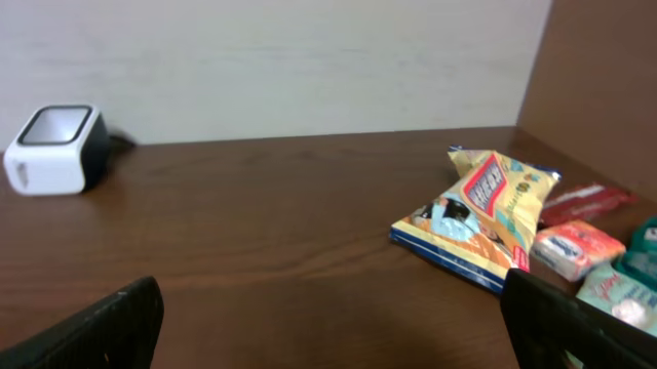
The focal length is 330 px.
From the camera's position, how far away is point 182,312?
28.3cm

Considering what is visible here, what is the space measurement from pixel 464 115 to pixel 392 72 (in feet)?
0.603

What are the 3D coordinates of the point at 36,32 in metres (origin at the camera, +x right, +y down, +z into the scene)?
(-0.409, -0.214, 0.467)

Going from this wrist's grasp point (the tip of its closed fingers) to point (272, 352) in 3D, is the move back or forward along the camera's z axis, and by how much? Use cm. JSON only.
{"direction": "forward", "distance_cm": 16.0}

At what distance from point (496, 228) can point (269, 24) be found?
0.432 meters

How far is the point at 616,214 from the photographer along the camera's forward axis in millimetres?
422

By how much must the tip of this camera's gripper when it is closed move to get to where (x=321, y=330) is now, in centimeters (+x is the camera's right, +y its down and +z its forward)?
(-0.3, 8.6, 17.7)

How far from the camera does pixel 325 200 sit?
436 millimetres

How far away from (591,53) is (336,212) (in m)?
0.484

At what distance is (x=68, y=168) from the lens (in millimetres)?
411

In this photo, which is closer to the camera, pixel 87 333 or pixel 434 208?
pixel 87 333

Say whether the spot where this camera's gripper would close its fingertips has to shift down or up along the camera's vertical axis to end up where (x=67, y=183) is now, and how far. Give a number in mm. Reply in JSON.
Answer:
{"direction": "up", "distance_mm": 34}

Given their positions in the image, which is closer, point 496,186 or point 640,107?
point 496,186

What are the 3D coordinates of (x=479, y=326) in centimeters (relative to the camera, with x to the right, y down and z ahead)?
(13.0, 12.1, 27.8)

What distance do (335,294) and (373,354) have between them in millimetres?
64

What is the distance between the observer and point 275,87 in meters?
0.565

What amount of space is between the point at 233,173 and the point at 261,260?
0.616 feet

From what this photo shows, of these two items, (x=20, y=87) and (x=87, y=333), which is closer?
(x=87, y=333)

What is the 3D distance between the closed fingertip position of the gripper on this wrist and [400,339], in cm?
20.4

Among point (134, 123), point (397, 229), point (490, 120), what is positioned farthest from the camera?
point (490, 120)

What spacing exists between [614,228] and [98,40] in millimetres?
736

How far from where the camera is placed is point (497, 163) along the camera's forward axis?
38.4cm

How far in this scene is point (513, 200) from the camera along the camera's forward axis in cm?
38.2

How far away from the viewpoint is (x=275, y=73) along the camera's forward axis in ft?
1.816

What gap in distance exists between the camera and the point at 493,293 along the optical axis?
0.309m

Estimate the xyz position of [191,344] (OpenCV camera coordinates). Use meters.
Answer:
(-0.105, 0.127, 0.258)

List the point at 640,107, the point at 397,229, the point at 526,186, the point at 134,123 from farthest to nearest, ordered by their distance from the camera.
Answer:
the point at 134,123, the point at 640,107, the point at 526,186, the point at 397,229
